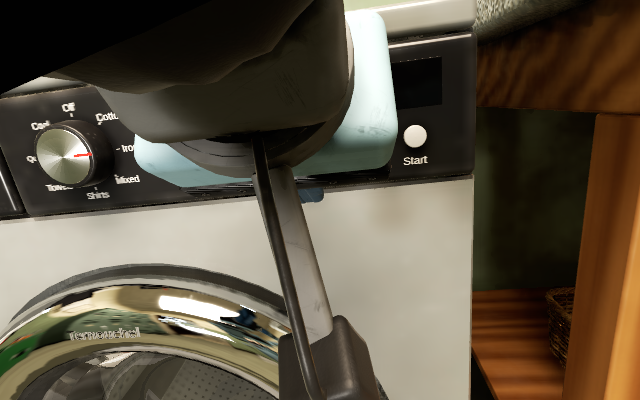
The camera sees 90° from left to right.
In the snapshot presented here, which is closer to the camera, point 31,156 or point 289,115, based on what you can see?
point 289,115

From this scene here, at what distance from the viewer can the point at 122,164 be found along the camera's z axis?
261mm

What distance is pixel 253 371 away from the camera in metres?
0.257

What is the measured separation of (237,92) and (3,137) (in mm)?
300

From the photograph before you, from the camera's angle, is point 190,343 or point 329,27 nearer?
point 329,27

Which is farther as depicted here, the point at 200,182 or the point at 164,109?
the point at 200,182

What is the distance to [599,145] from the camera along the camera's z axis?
238 mm

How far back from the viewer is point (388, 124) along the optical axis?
0.342ft

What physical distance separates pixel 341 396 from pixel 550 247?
100.0 centimetres

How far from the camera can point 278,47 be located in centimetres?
7.2

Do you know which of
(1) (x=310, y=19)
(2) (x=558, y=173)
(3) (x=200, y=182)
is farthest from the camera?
(2) (x=558, y=173)

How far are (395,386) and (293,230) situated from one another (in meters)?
0.287

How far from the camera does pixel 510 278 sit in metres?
0.904

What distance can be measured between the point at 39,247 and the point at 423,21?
37.3 cm

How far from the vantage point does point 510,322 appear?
28.61 inches

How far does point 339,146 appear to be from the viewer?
107mm

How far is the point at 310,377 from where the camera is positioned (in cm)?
7.6

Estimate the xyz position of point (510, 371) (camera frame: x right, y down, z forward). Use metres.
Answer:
(0.357, 0.322, 0.605)

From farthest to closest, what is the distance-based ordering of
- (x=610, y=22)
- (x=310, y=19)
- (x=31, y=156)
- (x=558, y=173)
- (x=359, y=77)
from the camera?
(x=558, y=173)
(x=31, y=156)
(x=610, y=22)
(x=359, y=77)
(x=310, y=19)

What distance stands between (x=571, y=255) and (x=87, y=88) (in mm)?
1085

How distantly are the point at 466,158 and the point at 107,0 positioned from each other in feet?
0.822

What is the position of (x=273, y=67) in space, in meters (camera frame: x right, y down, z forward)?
(-0.011, -0.031, 0.075)

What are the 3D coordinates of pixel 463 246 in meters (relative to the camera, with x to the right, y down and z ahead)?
(0.117, 0.038, 0.263)
